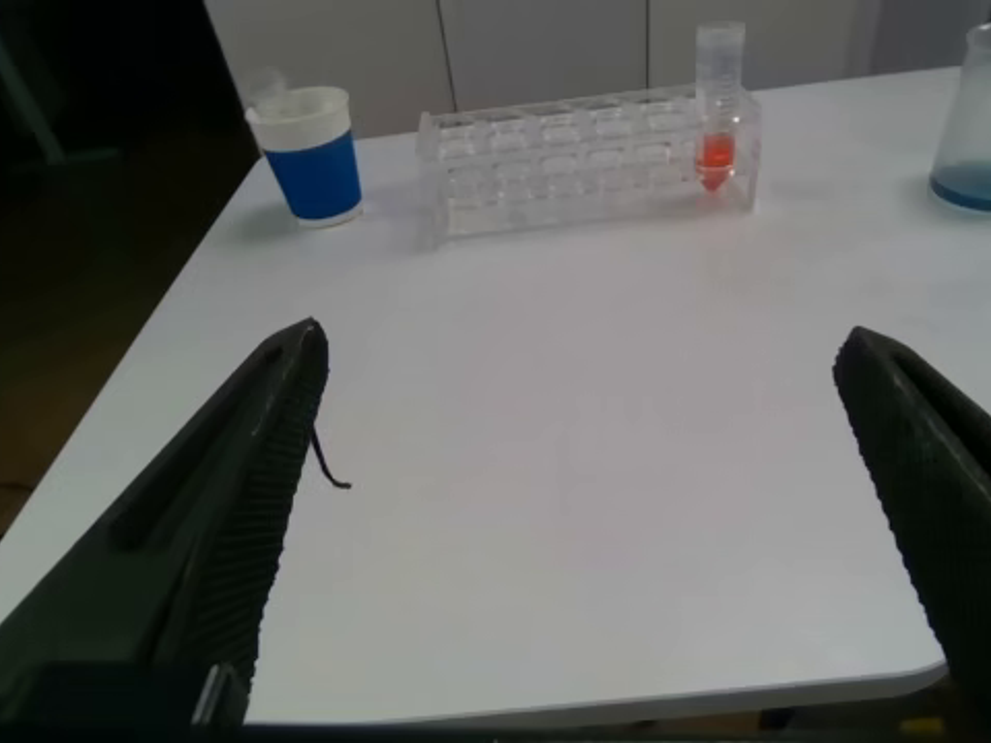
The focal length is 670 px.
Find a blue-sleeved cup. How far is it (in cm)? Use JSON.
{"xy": [298, 120], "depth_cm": 48.0}
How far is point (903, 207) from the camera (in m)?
0.470
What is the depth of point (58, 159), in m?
3.000
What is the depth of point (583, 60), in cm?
132.9
